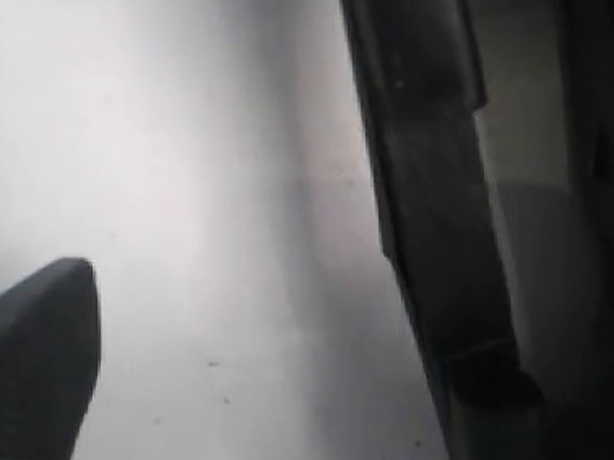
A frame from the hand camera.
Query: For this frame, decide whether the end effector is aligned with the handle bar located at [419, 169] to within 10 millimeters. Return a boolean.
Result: false
